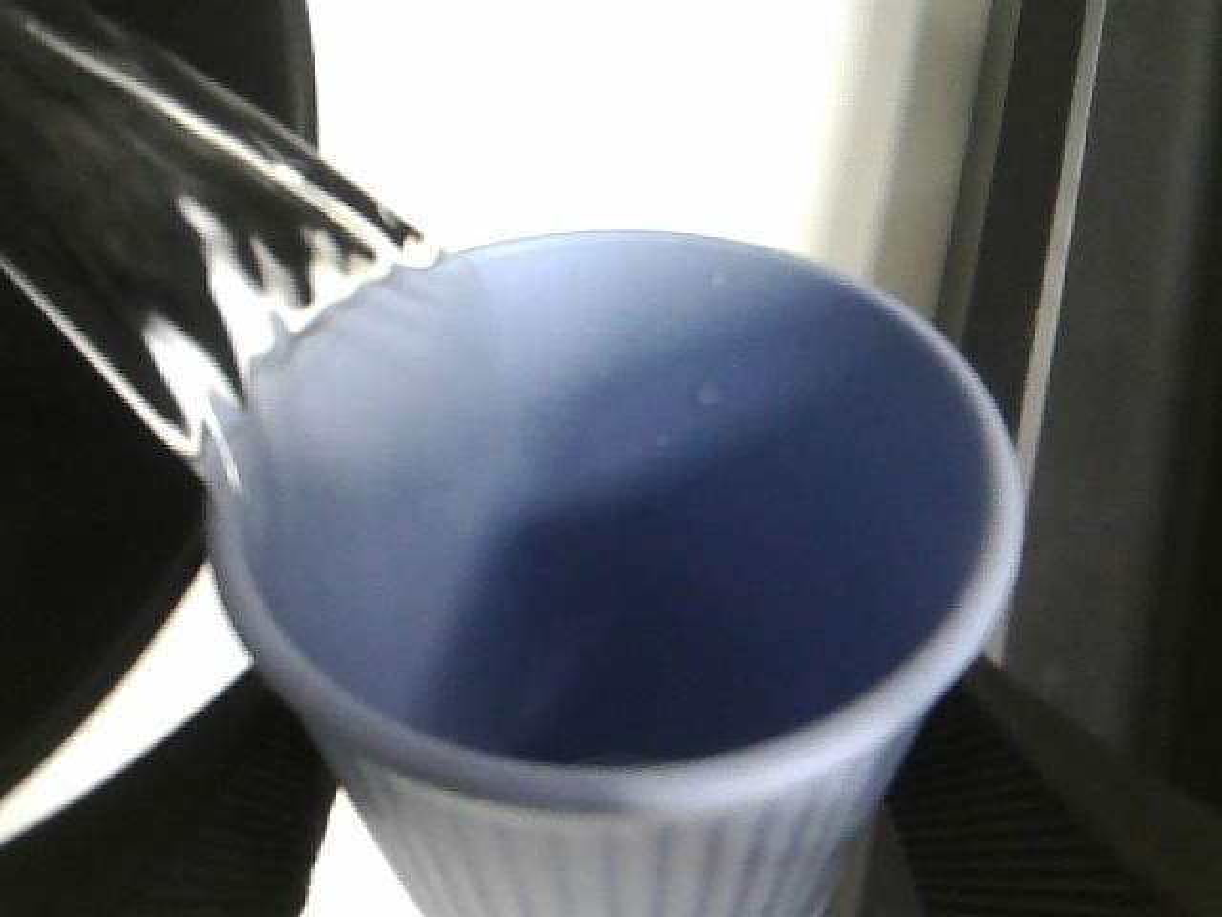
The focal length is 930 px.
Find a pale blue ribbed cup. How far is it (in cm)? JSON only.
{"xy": [631, 575], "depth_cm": 14.5}
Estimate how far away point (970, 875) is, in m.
0.092
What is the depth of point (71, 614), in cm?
16.4
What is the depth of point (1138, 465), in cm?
32.8
